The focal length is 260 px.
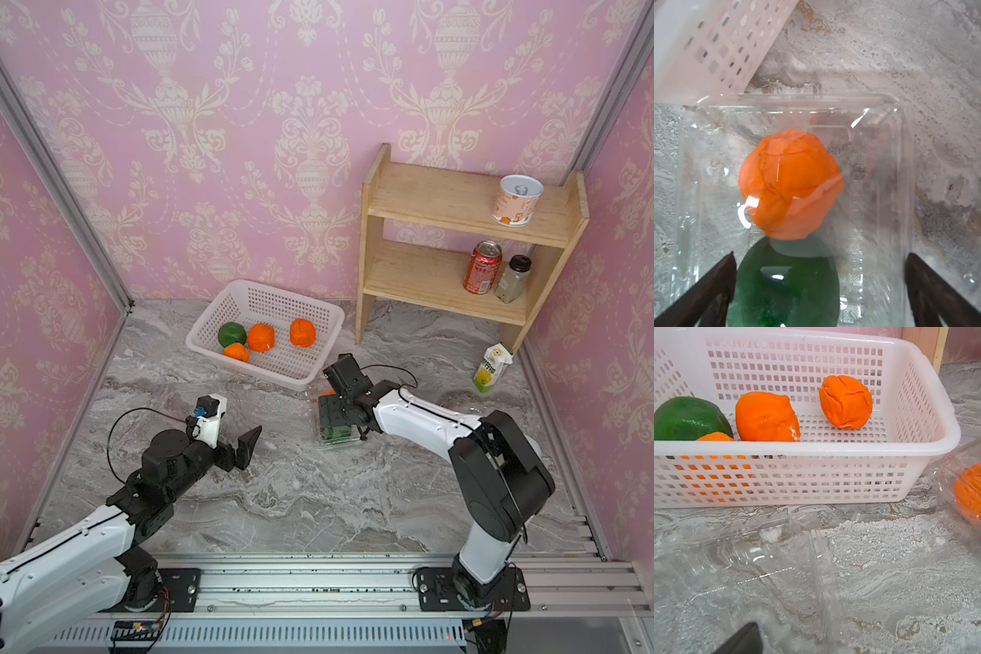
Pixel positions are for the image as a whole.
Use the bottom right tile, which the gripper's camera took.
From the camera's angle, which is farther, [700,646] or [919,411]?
[919,411]

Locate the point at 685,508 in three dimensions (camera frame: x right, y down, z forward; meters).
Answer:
(-0.133, 0.017, 0.332)

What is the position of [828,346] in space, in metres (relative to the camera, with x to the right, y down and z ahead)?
(0.019, -0.202, 0.399)

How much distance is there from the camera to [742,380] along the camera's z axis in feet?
1.417

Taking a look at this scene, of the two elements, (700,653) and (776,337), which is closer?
(700,653)

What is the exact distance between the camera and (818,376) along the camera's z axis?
420mm

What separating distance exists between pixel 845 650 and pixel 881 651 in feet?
0.092

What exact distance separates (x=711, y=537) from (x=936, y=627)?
0.757 ft

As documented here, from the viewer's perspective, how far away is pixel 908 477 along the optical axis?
256 millimetres

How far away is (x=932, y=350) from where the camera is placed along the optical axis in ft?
1.223

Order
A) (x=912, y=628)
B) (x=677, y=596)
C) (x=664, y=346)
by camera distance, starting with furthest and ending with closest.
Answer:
(x=664, y=346) → (x=677, y=596) → (x=912, y=628)

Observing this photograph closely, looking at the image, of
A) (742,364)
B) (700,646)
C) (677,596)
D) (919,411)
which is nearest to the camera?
(700,646)

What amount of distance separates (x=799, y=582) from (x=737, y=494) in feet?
0.340

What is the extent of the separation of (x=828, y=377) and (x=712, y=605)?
0.294 metres

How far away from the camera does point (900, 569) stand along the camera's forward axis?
0.247 m

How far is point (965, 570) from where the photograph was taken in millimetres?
234

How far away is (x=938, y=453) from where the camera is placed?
200 millimetres

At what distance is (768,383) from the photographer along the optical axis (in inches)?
16.88

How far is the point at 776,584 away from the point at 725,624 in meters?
0.045

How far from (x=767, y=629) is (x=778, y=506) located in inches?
4.92

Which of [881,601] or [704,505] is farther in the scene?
[704,505]

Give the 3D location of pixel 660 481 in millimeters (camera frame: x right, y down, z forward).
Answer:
(-127, -8, 269)

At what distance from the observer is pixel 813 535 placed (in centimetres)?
28.6
